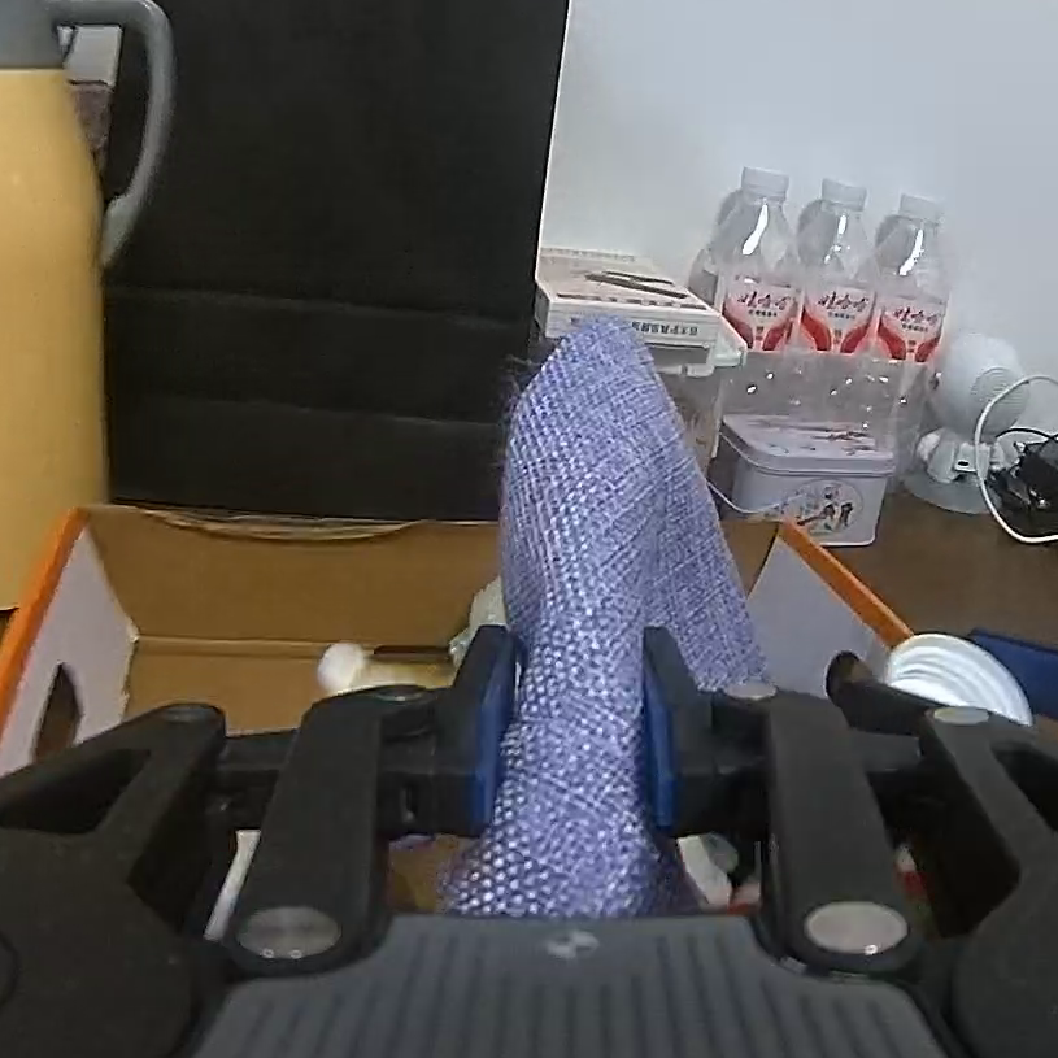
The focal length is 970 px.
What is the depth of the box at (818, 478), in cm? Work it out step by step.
Actual size ≈ 11.3 cm
Edge pixels: (721, 449), (883, 498)
Size in the image = √((883 - 721)² + (498 - 449)²) = 169 px
Depth = focal length × actual size / size in the image = 970 × 11.3 / 169 = 64.9 cm
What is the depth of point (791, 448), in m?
0.60
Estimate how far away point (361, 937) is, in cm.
5.8
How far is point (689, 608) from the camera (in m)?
0.15
